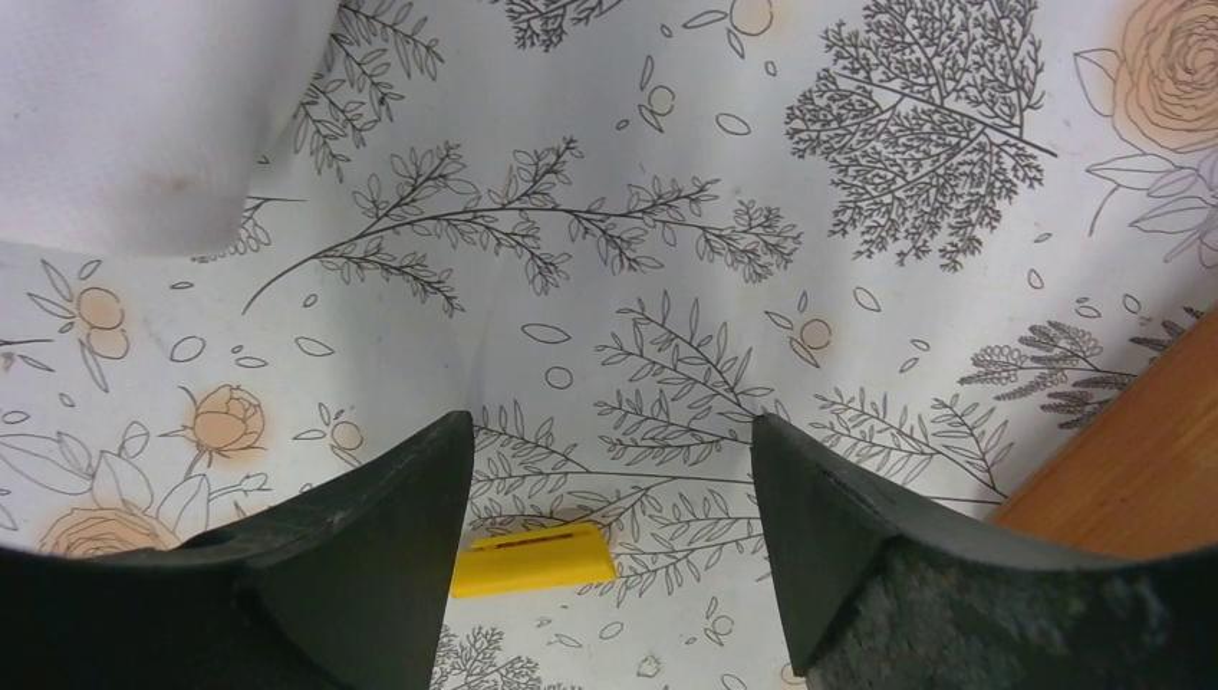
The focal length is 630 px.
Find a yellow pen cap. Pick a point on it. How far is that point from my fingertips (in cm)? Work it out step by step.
Where the fingertips would meet: at (611, 425), depth ~ 14.9 cm
Yellow pen cap: at (556, 557), depth ~ 15.3 cm
Forward = object depth - fingertip depth = 15.3 - 14.9 = 0.4 cm
Right of the fingertips ~ -1.3 cm
Down from the fingertips ~ 3.3 cm
Straight-line distance = sqrt(forward**2 + right**2 + down**2) = sqrt(0.4**2 + (-1.3)**2 + 3.3**2) = 3.6 cm
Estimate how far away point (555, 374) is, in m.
0.151
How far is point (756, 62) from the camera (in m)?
0.134
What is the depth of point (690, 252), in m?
0.144
